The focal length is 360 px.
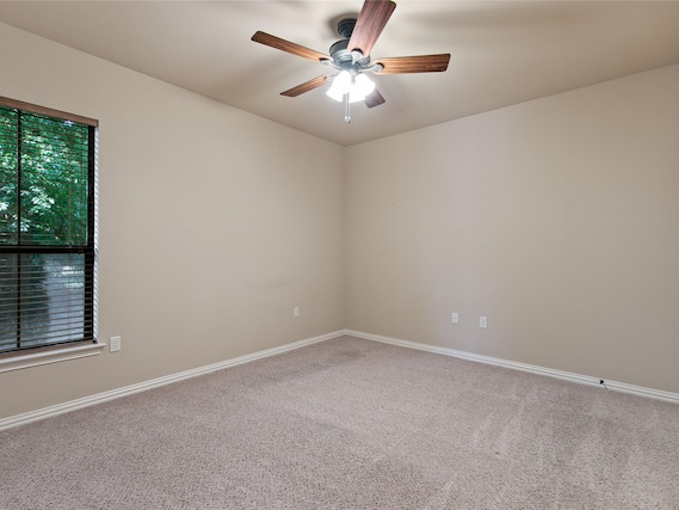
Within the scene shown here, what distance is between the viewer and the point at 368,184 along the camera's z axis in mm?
4834

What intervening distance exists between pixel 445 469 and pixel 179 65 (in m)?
3.37

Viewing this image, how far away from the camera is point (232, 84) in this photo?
3.22 m

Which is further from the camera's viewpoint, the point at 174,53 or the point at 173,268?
the point at 173,268

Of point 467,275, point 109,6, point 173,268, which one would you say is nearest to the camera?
point 109,6

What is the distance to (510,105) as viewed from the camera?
3597 millimetres

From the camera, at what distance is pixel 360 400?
2.83 m

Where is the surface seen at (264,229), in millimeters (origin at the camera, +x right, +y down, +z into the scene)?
(-829, -278, 4049)

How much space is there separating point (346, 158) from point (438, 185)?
149 cm

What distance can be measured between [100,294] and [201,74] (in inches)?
76.7

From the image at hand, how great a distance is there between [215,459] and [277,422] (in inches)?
20.3

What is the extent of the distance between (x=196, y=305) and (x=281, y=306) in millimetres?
1034

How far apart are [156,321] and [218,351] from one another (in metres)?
0.70

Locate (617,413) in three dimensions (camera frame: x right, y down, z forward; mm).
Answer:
(1996, 1138, 2578)

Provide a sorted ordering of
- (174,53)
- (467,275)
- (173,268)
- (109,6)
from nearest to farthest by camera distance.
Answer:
1. (109,6)
2. (174,53)
3. (173,268)
4. (467,275)

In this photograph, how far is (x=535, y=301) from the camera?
348cm

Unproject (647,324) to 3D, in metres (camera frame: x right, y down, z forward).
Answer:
(2.50, 0.56, 2.91)

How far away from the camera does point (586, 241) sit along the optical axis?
3.20 meters

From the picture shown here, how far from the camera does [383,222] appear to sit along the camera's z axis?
4.68 metres

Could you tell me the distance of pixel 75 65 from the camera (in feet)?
8.88

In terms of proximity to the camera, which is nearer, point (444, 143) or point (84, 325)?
point (84, 325)

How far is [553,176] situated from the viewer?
11.1ft

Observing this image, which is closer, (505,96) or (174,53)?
(174,53)
